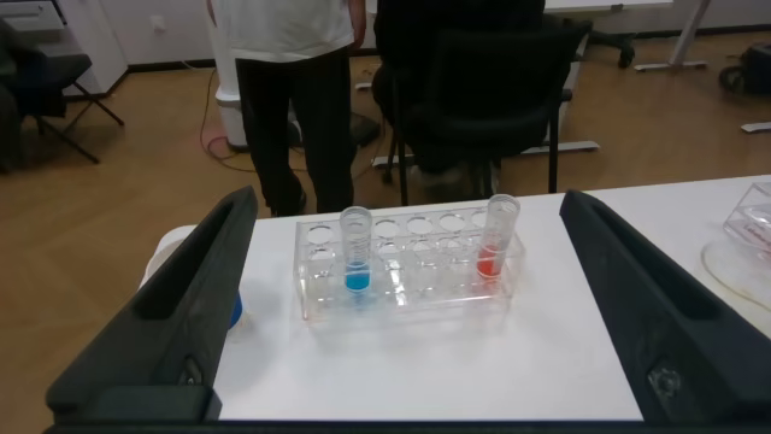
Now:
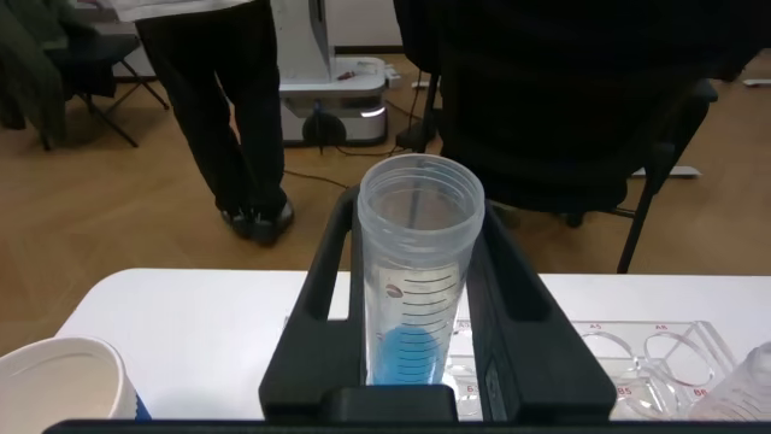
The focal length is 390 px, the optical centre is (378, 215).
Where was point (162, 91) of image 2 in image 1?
[116, 108]
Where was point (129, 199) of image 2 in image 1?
[101, 212]
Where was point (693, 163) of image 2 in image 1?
[593, 138]
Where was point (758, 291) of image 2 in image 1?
[556, 200]
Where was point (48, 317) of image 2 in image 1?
[44, 322]
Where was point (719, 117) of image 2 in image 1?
[615, 98]
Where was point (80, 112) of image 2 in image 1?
[30, 134]
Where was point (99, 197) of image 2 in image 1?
[70, 212]
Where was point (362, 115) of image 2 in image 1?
hidden
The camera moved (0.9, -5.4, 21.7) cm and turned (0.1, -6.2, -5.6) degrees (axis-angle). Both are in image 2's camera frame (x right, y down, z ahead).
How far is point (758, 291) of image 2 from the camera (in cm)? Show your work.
Same point in image 1: (556, 200)
Lens distortion: small
With the camera's turn undone = (556, 200) rotated by (-0.1, 6.2, 5.6) degrees = (610, 220)
Disparity in x = 610 - 758 = -148 px
Pixels from centre = 610 - 378 = 232 px
Depth = (focal length * move right - pixels from centre * move ahead) / disparity = (390 * 0.9 - 232 * 21.7) / (-148) = (351 - 5034.4) / (-148) = -4683.4 / (-148) = 31.6 cm
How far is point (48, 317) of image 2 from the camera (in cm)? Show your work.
Same point in image 1: (44, 322)
Lens distortion: small
With the camera's turn undone = (44, 322) rotated by (-0.1, 6.2, 5.6) degrees = (103, 286)
Disparity in x = 103 - 48 = 55 px
Pixels from centre = 103 - 378 = -275 px
Depth = (focal length * move right - pixels from centre * move ahead) / disparity = (390 * 0.9 - (-275) * 21.7) / 55 = (351 - (-5967.5)) / 55 = 6318.5 / 55 = 114.9 cm
